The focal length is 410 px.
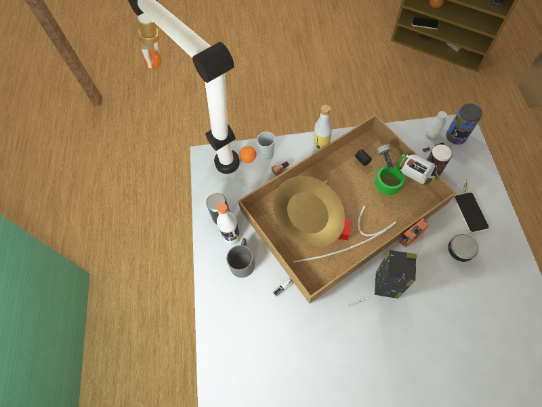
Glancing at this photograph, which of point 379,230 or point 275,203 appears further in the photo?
point 379,230

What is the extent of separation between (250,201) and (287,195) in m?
0.155

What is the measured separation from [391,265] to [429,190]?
45.0 cm

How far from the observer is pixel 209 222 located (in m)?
1.430

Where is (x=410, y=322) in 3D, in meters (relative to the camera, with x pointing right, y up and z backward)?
(0.423, -0.361, -1.252)

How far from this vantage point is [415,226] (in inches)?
51.44

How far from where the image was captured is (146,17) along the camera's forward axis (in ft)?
4.532

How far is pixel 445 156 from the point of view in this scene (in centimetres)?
136.3

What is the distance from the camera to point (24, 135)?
2.525 metres

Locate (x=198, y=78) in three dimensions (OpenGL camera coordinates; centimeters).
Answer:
(-46.6, 80.8, -266.5)

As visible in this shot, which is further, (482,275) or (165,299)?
(165,299)

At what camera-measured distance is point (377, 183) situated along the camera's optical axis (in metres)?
1.441

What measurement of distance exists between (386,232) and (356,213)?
117 millimetres

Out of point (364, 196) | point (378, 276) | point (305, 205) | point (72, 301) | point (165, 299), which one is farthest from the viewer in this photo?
point (165, 299)

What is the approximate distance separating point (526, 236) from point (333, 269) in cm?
133.3

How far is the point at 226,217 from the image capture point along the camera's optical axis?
1228 mm

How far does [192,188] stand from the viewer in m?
1.493

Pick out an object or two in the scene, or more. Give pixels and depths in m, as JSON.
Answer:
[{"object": "bolt", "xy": [385, 152], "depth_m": 1.431}, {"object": "can", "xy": [463, 247], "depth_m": 1.312}, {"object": "jar", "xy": [417, 167], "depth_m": 1.335}]
